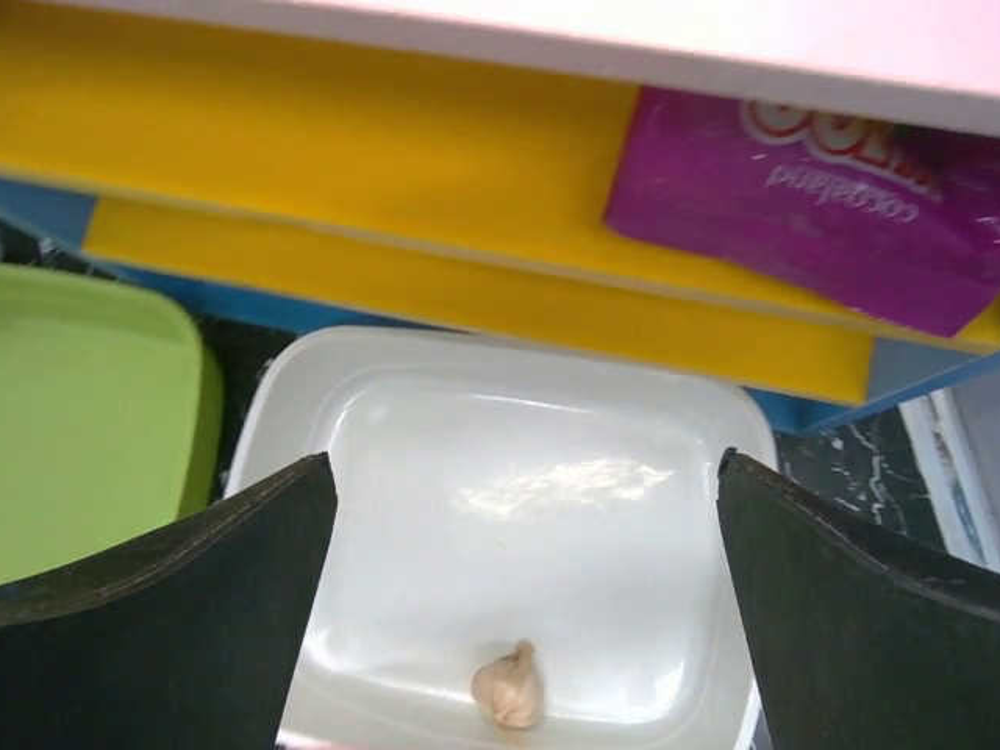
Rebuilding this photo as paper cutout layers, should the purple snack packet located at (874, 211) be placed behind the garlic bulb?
no
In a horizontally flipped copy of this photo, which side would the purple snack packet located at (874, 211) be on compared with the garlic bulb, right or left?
left
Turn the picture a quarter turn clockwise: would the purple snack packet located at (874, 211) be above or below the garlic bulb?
below
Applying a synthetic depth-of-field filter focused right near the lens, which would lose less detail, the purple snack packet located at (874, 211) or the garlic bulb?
the purple snack packet
